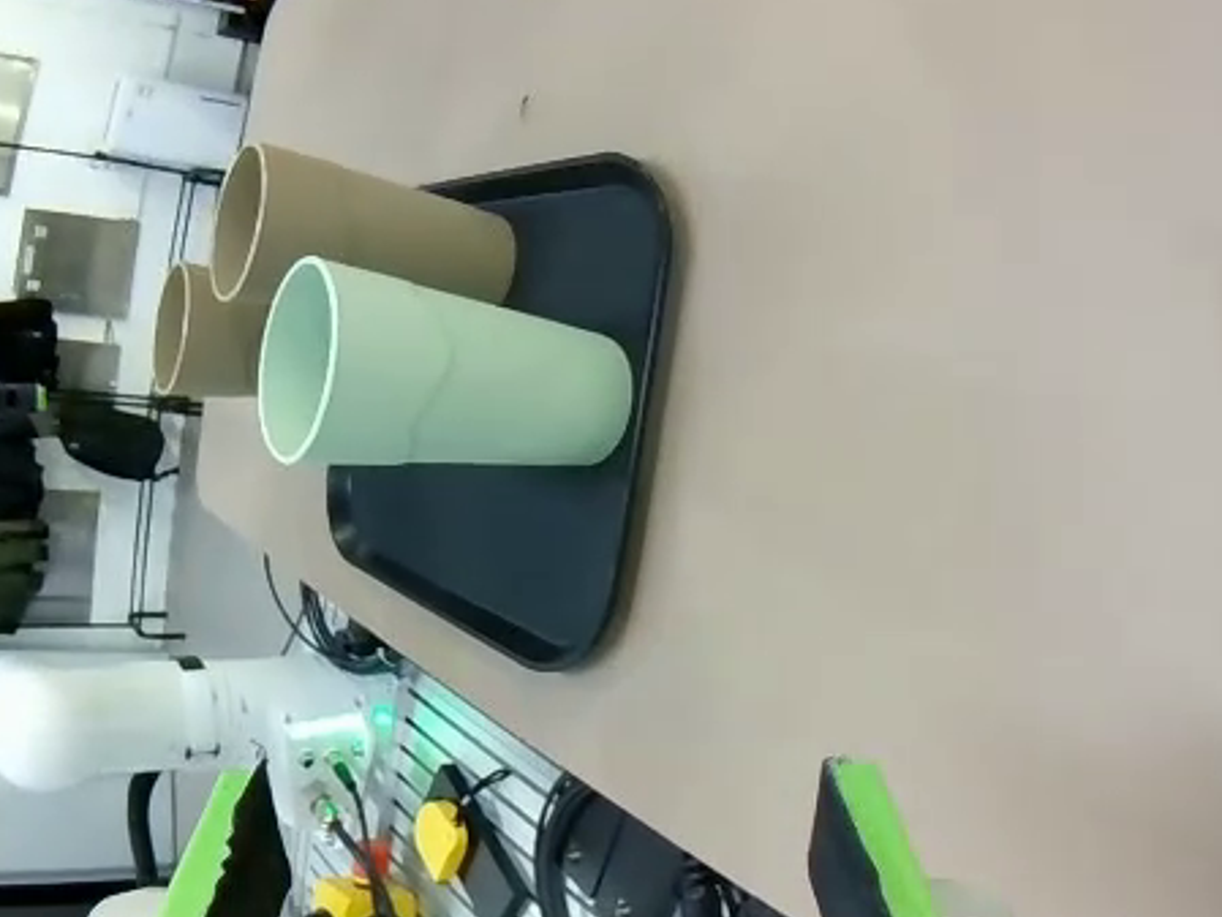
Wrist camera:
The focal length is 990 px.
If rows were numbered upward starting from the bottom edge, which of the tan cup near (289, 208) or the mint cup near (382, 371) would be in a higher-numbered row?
the tan cup
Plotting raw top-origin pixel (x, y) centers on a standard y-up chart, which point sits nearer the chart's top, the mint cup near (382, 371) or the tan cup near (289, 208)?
the mint cup
